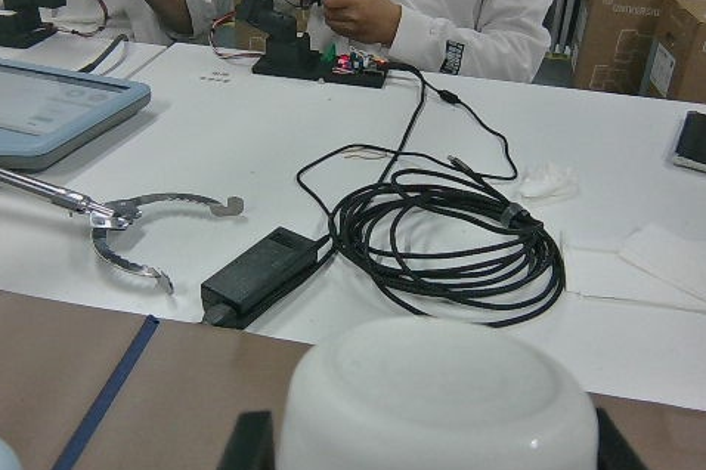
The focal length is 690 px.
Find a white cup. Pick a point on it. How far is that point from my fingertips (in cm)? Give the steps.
Where the fingertips would meet: pixel (419, 442), depth: about 16.0 cm
White cup: pixel (436, 435), depth: about 10.5 cm
Forward = object depth - fingertip depth = 10.5 - 16.0 = -5.5 cm
Right of the fingertips: about -0.1 cm
Down from the fingertips: about -2.1 cm
Straight-line distance = sqrt(forward^2 + right^2 + down^2) = sqrt((-5.5)^2 + (-0.1)^2 + (-2.1)^2) = 5.9 cm
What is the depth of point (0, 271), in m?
0.62
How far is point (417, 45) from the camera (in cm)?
117.7
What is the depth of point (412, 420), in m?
0.11
